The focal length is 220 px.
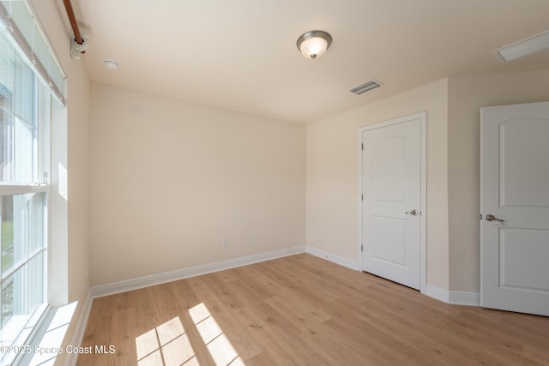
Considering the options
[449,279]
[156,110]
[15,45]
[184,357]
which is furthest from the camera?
[156,110]

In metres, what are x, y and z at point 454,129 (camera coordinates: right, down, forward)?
(1.99, -0.59, 2.47)

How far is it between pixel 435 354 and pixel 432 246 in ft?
4.07

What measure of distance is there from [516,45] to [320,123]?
252cm

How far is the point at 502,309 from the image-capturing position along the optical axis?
2.26 meters

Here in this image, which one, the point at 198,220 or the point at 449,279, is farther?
the point at 198,220

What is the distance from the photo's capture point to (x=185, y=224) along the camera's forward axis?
310 cm

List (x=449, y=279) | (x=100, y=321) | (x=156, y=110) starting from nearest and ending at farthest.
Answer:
1. (x=100, y=321)
2. (x=449, y=279)
3. (x=156, y=110)

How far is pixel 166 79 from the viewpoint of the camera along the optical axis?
250cm

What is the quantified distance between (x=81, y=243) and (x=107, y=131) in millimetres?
1319

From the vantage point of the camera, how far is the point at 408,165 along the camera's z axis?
284 centimetres

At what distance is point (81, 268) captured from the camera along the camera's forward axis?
6.59 ft

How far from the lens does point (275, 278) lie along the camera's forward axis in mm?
3094

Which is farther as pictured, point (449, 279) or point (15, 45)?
point (449, 279)

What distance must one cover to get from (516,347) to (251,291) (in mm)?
2391

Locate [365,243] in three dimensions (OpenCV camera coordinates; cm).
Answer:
(135, 89, 330)

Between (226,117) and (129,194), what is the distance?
172cm

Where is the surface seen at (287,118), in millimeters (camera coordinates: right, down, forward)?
(238, -1153, 3996)

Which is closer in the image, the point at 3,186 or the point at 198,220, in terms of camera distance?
the point at 3,186

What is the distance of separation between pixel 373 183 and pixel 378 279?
4.38 feet

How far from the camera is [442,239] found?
2533 mm

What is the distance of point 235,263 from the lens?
138 inches

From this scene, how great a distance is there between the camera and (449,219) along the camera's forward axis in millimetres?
2484
